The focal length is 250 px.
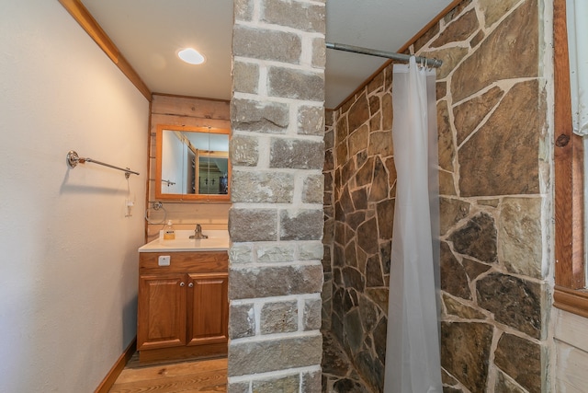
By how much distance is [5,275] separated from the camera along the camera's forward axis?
36.0 inches

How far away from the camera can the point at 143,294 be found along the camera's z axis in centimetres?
185

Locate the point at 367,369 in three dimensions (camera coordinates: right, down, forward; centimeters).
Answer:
(52, 121, 173)

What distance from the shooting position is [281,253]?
70 cm

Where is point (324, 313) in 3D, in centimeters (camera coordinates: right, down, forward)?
(31, 118, 250)

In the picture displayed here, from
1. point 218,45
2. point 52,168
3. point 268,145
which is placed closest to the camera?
point 268,145

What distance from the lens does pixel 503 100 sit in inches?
36.6

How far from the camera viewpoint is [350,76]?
185 cm

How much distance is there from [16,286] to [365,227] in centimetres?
186

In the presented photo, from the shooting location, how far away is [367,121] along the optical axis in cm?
190

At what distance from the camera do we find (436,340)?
1.11 m

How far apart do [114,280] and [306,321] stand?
165cm

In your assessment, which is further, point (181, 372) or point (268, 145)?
point (181, 372)

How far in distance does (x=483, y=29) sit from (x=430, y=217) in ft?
2.69

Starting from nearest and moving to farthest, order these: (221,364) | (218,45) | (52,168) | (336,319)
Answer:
(52,168) → (218,45) → (221,364) → (336,319)

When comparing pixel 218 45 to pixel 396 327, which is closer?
pixel 396 327

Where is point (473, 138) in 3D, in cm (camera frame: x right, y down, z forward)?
(77, -25, 105)

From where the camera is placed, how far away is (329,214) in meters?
2.53

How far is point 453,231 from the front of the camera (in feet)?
3.74

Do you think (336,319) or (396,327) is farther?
(336,319)

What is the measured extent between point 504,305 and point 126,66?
2529 millimetres

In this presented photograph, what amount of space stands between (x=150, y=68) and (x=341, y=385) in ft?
8.84

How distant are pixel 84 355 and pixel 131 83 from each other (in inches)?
72.6
